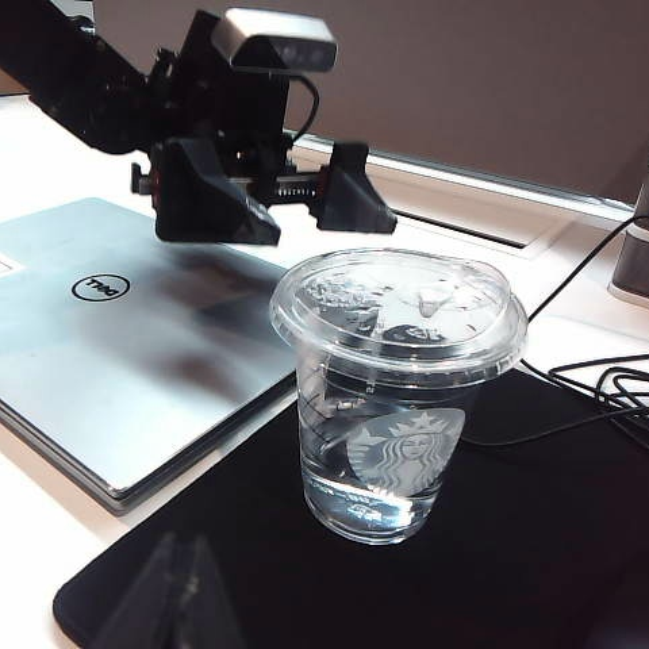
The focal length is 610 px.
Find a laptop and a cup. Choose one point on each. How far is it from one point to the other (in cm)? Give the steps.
Laptop: pixel (76, 352), depth ≈ 36.5 cm
Cup: pixel (392, 392), depth ≈ 21.6 cm
Offset in the image plane ≈ 15.2 cm
Depth offset = 36.5 - 21.6 = 14.9 cm
Distance = √(offset in the image plane² + depth offset²) = √(15.2² + 14.9²) = 21.3 cm
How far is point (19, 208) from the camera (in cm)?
61.9
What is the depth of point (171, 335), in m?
0.38
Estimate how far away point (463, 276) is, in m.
0.25
